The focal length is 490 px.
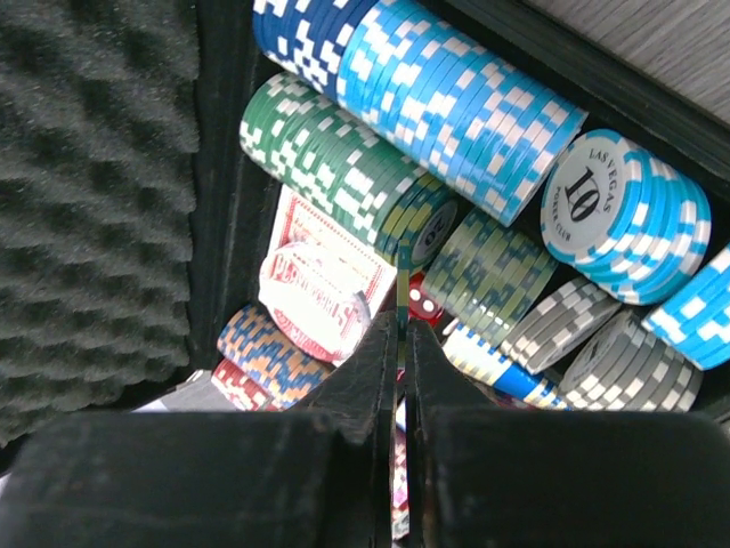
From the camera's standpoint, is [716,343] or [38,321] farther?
[38,321]

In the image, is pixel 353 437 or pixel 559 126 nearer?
pixel 353 437

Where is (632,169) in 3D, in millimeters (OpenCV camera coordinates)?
(70, -27, 122)

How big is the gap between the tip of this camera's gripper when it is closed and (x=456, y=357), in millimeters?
63

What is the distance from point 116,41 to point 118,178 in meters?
0.059

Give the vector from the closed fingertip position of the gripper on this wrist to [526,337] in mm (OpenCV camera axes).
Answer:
(40, 3, 5)

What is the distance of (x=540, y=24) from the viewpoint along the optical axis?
126 millimetres

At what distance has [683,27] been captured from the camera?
128 mm

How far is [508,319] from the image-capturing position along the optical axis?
155 millimetres

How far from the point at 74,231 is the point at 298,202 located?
0.093 m

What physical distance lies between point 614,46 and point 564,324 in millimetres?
85

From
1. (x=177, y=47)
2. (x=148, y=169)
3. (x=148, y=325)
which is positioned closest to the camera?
(x=177, y=47)

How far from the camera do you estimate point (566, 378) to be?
160 mm

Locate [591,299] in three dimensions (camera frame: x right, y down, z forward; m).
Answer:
(0.071, 0.008, 0.149)

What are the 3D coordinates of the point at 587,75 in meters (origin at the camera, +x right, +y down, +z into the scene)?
(0.056, -0.050, 0.118)

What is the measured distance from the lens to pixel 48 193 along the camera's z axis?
0.196 metres

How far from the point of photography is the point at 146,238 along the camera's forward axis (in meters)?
0.244

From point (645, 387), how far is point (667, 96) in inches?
3.26

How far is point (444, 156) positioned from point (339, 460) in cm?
11.1

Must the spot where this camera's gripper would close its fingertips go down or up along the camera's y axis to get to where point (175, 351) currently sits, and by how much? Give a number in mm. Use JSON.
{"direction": "down", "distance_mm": 32}

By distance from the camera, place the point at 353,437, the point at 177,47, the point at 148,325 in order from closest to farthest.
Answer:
1. the point at 353,437
2. the point at 177,47
3. the point at 148,325

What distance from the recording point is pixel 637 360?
14.2cm

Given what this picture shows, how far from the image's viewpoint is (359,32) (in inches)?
5.53

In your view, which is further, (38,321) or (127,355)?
(127,355)

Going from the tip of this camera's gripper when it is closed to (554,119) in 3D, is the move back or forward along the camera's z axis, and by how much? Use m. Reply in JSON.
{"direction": "back", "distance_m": 0.024}

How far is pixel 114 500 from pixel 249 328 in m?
0.255

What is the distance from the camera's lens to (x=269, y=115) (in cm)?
17.9
